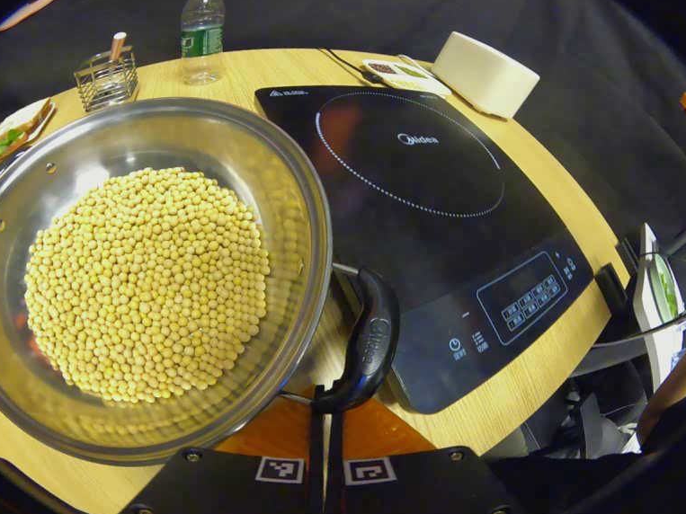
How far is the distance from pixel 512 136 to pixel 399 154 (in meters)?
0.359

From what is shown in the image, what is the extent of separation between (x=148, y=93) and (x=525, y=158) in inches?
23.36

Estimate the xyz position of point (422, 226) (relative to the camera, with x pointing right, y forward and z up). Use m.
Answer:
(0.050, 0.175, 0.021)

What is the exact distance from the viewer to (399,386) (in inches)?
4.82

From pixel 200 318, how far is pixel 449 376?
140 mm

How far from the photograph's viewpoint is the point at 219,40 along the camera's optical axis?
267 millimetres

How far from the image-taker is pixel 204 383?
5.07 inches

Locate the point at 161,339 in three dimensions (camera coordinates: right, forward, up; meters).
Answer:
(-0.101, 0.133, -0.054)

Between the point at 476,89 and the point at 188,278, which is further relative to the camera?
the point at 476,89

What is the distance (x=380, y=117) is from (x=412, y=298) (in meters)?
0.199

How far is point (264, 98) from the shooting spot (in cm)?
22.5

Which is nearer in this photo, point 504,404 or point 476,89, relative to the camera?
point 504,404

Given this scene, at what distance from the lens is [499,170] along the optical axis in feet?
0.795

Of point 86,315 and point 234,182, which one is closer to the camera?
point 86,315

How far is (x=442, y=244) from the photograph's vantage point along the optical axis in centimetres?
17.1

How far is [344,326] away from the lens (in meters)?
0.174

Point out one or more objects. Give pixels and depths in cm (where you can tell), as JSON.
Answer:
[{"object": "induction cooktop", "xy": [446, 220], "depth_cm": 18.3}, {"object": "bean-filled pot", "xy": [13, 192]}]

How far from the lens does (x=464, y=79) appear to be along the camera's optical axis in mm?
390
